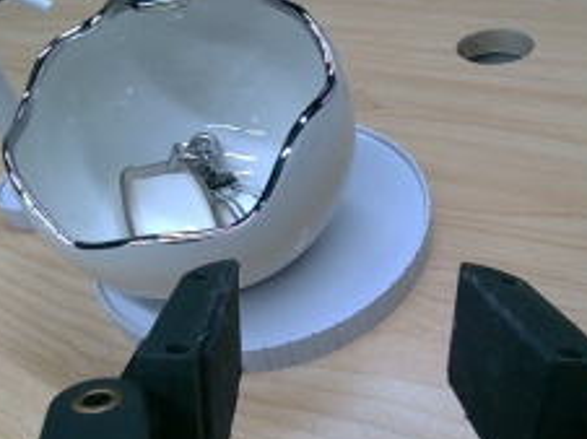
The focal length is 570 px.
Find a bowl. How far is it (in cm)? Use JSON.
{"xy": [180, 138], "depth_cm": 28.2}
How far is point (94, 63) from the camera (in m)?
0.248
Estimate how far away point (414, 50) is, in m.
0.391
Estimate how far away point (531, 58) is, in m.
0.360
